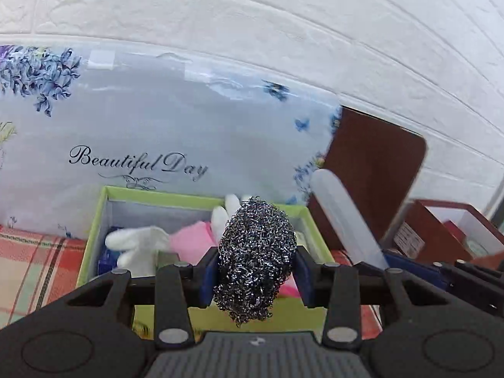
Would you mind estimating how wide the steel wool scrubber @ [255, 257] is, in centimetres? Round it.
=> It's about 4 centimetres across.
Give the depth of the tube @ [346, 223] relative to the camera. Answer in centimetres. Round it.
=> 19 centimetres, roughly.
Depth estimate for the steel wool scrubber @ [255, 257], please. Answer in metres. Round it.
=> 0.13 metres.
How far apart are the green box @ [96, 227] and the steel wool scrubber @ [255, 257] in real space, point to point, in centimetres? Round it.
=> They're about 21 centimetres apart.
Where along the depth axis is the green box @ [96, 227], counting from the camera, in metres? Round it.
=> It's 0.26 metres away.
